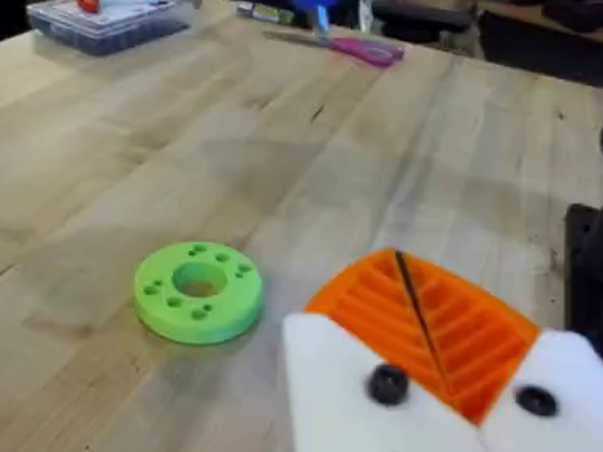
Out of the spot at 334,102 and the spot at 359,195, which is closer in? spot at 359,195
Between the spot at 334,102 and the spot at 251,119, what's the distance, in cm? 12.3
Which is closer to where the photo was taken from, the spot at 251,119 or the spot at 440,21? spot at 251,119
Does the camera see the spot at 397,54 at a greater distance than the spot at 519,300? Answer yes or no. yes
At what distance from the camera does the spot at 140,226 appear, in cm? 46.4
